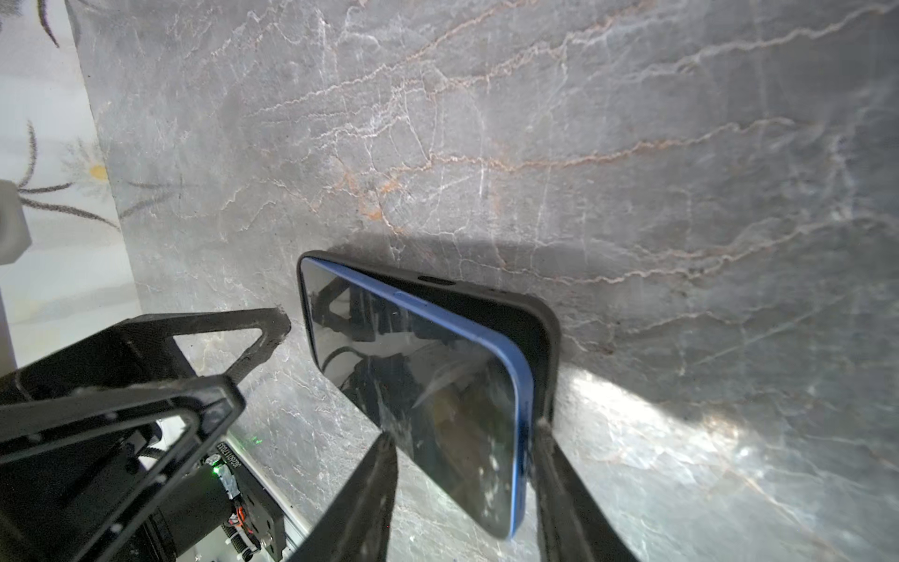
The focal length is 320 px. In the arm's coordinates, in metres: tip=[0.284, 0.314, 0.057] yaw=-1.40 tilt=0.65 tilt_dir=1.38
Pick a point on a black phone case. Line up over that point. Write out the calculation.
Black phone case: pixel (545, 340)
Where the gripper would land: (484, 419)
Gap right in the picture ≈ 0.012 m
Gap up in the picture ≈ 0.021 m
Picture right, in the arm's axes = (cos(yaw), sin(yaw)) = (cos(-1.40), sin(-1.40)) = (0.170, -0.985)
Picture up, in the arm's axes = (-sin(yaw), cos(yaw)) = (0.985, 0.170)
Move = gap right × picture right + gap up × picture up = 0.012 × (0.170, -0.985) + 0.021 × (0.985, 0.170) = (0.023, -0.008) m
Goal = tip + move = (0.284, 0.314) + (0.023, -0.008) = (0.307, 0.306) m
Length of the move = √(0.023² + (-0.008)²) = 0.024 m
Lined up before the move (within 0.02 m)? 0.024 ≥ 0.02, so no
